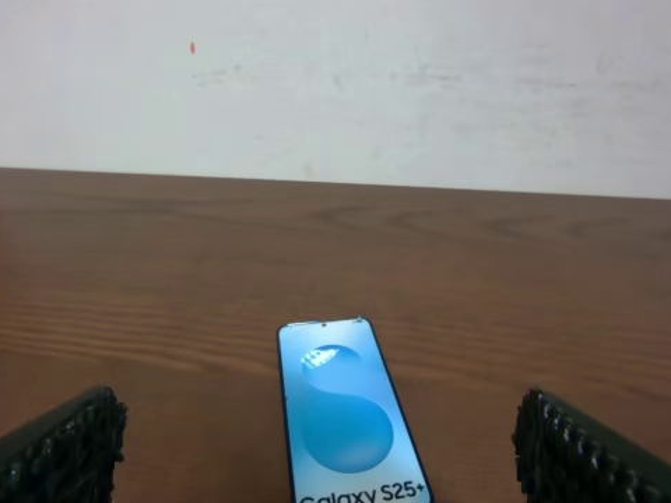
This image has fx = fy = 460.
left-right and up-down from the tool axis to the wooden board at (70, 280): 9 in left; 5 in down.
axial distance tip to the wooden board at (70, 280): 11 in.
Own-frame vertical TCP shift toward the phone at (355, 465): Down.
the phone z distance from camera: 10 in.
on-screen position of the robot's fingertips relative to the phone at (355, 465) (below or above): Above.
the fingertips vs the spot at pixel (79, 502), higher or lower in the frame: Higher.
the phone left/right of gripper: Right.
